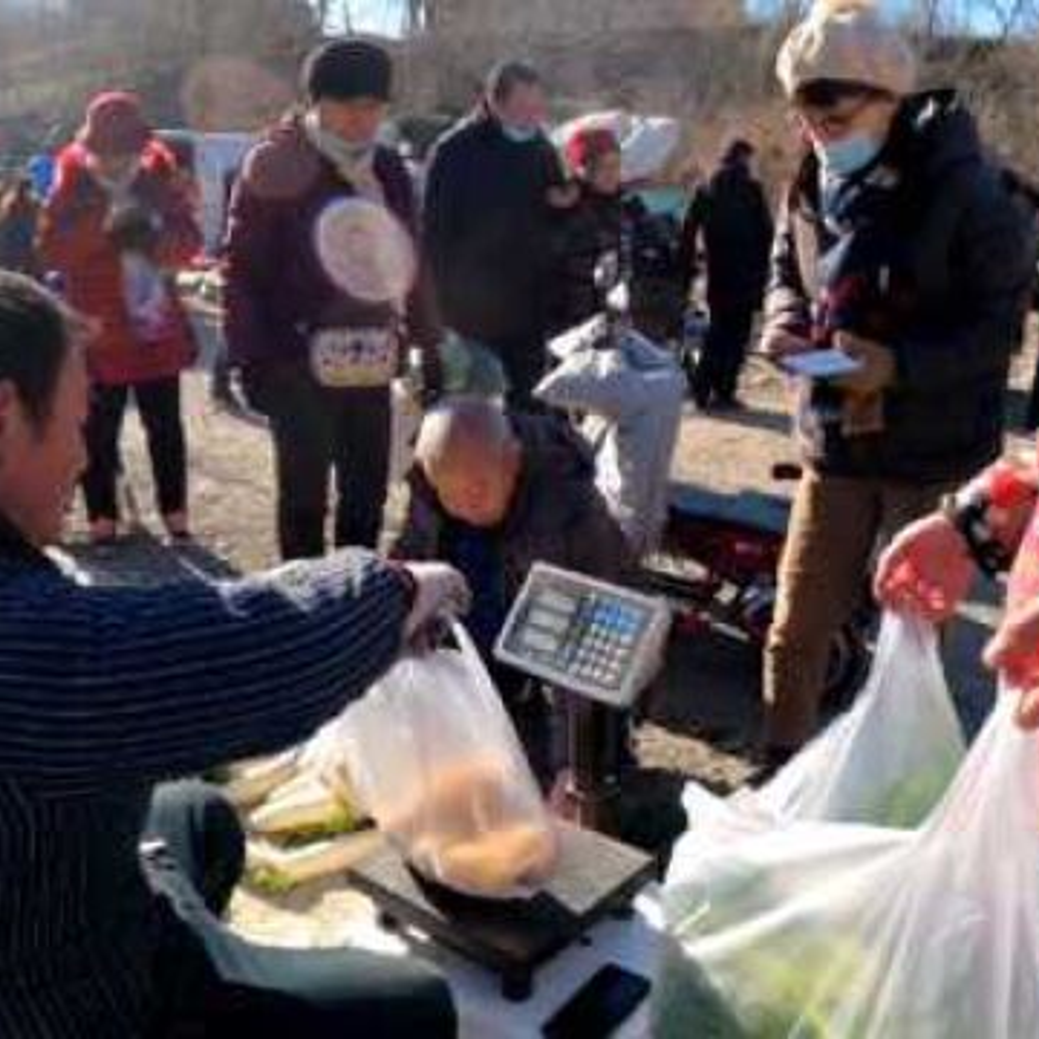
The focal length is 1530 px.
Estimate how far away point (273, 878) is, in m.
3.120
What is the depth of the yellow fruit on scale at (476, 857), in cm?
221.9
